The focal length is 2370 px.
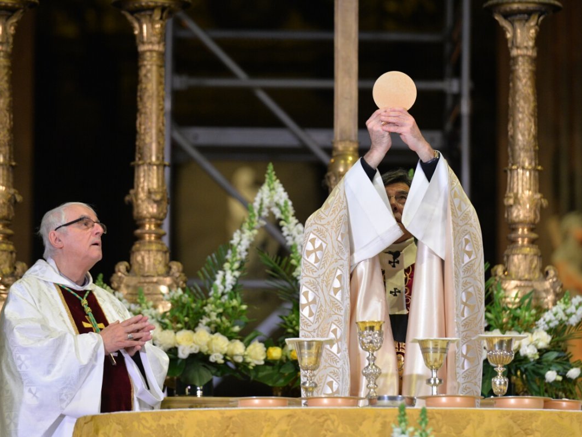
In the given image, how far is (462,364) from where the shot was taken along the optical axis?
9338 millimetres

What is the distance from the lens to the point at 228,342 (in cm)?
1169

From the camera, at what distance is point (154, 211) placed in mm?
12903

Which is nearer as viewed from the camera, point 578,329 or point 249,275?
point 578,329

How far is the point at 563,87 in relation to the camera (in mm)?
15544

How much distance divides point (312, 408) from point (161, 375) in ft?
10.7

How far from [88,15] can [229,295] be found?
623 cm

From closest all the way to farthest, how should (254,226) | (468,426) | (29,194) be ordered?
(468,426) < (254,226) < (29,194)

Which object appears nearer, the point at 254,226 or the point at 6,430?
the point at 6,430

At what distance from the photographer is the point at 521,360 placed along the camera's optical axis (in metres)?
11.7

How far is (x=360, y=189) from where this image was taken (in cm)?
938

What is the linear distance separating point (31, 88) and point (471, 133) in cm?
334

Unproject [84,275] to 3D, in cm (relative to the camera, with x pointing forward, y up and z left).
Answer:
(1053, -25, 92)

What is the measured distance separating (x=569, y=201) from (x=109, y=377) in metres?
6.15

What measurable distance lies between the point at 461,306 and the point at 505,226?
6597 mm

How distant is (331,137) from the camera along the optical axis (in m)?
17.7

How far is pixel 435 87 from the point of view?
53.6 feet

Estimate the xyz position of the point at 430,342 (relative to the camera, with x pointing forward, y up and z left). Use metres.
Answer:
(7.81, -0.41, -0.46)

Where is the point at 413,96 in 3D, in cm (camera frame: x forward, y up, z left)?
(900, 46, -47)

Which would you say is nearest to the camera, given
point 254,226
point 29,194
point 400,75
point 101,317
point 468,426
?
point 468,426

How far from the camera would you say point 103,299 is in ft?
35.2

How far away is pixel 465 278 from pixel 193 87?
29.3 feet

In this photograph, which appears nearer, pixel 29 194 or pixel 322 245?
pixel 322 245
